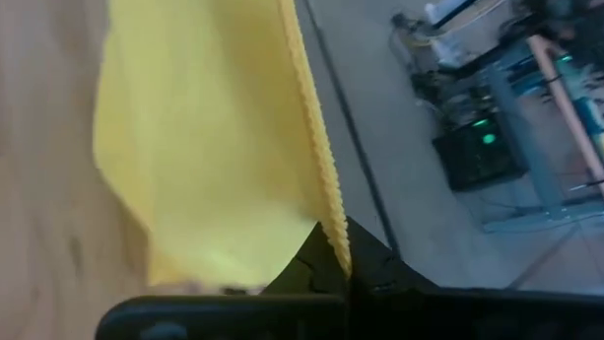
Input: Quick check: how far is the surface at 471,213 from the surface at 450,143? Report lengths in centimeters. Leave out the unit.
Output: 60.5
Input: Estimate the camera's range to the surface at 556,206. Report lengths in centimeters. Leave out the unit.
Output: 239.3
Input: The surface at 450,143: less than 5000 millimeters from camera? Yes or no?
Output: yes
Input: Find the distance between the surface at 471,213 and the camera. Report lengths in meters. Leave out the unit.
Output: 2.647
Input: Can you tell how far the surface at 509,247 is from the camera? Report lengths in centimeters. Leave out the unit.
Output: 283.4
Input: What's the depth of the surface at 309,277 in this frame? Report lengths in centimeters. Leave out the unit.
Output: 6.4
